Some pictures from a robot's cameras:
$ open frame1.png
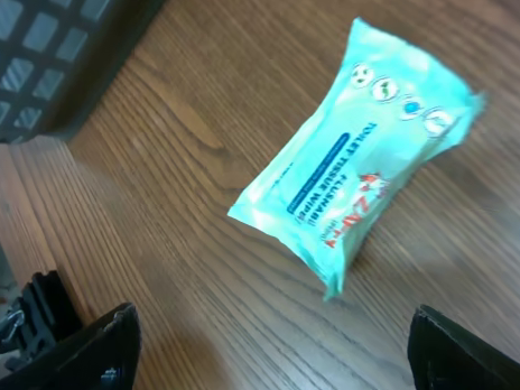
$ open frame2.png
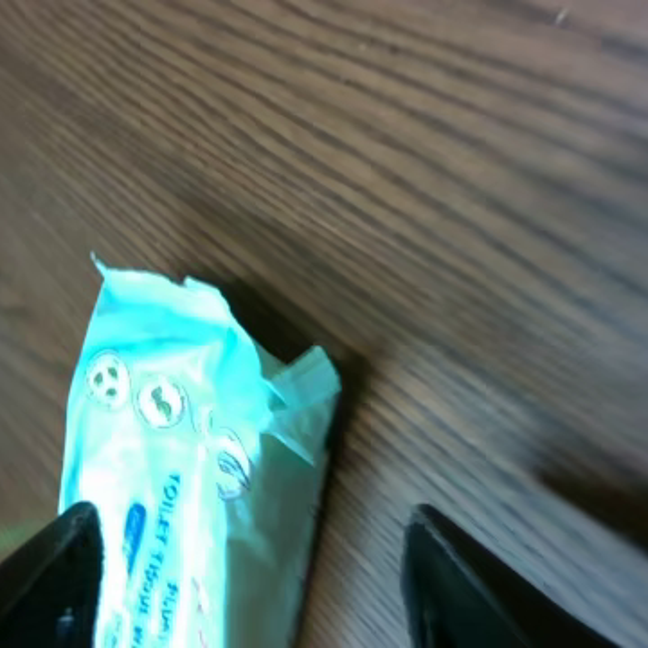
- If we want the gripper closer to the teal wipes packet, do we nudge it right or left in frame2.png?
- left
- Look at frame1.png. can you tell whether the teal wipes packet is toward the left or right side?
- right
